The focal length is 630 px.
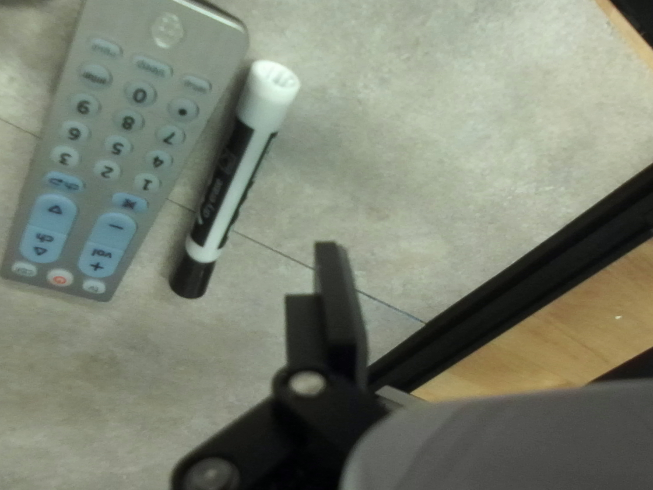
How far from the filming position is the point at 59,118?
0.204 metres

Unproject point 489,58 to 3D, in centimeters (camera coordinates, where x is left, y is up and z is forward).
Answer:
(-6.0, 6.9, 23.8)

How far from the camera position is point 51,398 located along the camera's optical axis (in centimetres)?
36.5

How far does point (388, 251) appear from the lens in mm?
308

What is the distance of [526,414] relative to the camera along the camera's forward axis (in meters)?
0.080

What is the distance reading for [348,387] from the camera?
0.104 meters

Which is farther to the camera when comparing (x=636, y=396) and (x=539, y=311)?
(x=539, y=311)

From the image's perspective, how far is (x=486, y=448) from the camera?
75 mm

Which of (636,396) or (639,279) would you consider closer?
(636,396)

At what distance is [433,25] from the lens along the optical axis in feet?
0.740

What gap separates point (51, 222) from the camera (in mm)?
239

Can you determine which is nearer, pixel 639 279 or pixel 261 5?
pixel 261 5

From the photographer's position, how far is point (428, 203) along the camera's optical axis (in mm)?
289

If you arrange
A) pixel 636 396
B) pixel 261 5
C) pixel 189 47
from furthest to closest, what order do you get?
pixel 261 5 > pixel 189 47 > pixel 636 396

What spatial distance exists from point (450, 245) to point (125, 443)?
25.7cm

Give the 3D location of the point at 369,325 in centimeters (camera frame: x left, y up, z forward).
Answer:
(-2.4, -4.5, 35.0)

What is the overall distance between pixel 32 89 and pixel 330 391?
0.179 m

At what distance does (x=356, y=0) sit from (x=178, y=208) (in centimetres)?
11.5

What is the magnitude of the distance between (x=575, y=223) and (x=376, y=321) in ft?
0.371

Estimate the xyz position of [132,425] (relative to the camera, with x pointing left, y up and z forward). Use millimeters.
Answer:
(125, -116, 397)

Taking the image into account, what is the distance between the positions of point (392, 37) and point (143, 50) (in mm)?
89

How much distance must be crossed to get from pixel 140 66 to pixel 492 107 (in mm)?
139

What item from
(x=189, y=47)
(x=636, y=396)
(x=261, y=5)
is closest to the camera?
(x=636, y=396)
